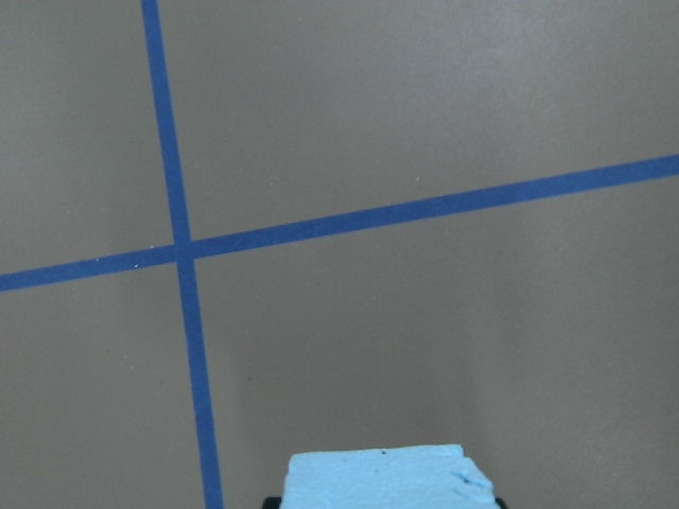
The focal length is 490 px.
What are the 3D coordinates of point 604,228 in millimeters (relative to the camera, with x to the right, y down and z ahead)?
(128, -12, 237)

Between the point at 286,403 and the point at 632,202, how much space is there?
0.198 m

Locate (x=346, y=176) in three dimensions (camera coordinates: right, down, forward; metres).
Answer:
(0.004, -0.040, 0.258)

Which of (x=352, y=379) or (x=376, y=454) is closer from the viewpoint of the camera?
(x=376, y=454)

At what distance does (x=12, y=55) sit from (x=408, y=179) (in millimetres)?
252

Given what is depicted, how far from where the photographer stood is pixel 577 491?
0.230 m

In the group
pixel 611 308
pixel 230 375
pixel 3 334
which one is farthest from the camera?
pixel 3 334

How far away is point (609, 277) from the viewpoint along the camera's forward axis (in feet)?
0.770

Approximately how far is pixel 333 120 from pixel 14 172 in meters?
0.193

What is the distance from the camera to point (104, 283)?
27.5cm

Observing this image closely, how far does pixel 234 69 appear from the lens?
0.272 m

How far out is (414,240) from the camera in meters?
0.250

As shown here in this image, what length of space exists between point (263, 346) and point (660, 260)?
20.0 cm

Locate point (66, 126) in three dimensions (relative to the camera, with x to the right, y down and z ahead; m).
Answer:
(-0.160, -0.074, 0.286)

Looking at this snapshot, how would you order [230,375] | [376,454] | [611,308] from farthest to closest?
[230,375], [611,308], [376,454]

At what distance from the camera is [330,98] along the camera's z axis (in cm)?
26.2

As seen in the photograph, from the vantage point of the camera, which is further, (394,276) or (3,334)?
(3,334)

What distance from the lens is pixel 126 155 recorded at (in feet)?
0.914

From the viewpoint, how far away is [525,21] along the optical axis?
0.817 feet

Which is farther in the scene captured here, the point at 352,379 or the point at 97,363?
the point at 97,363

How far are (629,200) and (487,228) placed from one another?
0.068 meters

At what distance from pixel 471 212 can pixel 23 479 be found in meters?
0.287

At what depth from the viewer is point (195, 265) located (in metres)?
0.267
